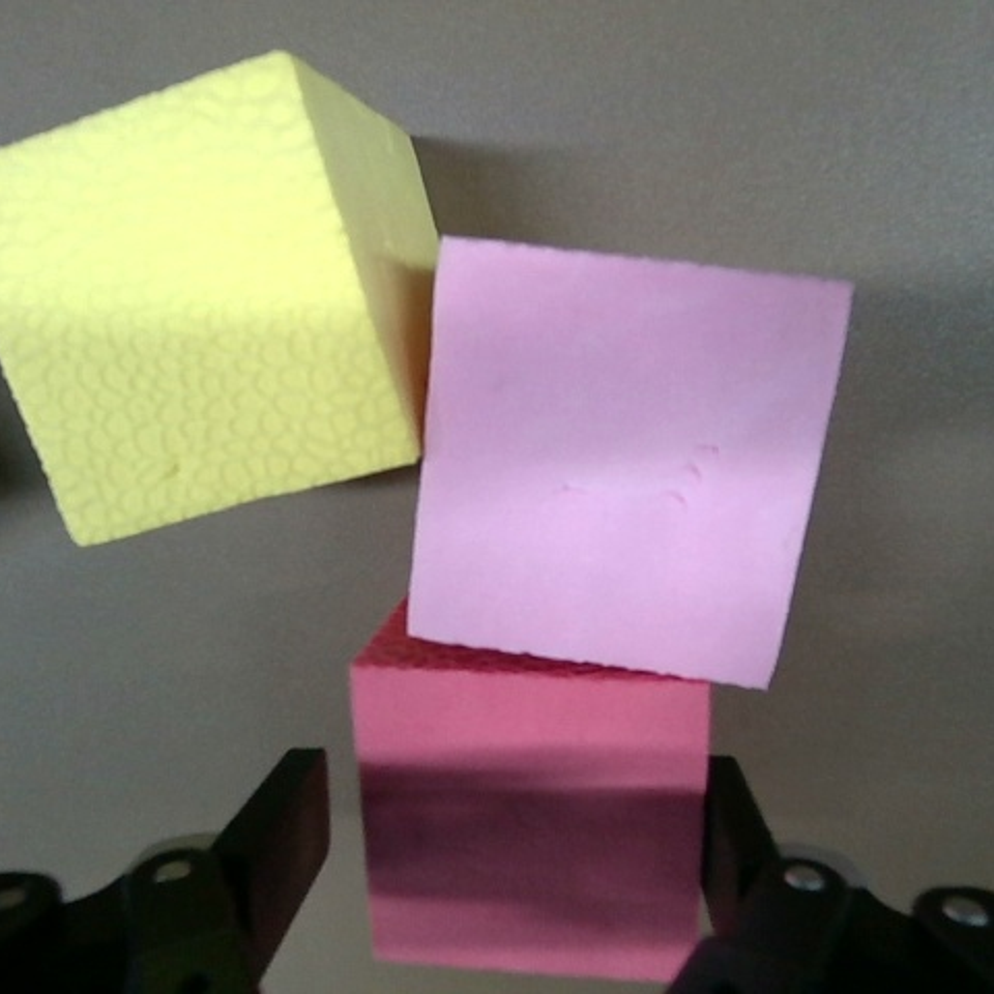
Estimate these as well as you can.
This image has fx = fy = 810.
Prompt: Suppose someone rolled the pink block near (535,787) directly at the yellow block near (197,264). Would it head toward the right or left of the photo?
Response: left

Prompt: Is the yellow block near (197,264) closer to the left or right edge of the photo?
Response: left

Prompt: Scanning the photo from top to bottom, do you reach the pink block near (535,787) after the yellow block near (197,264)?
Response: yes

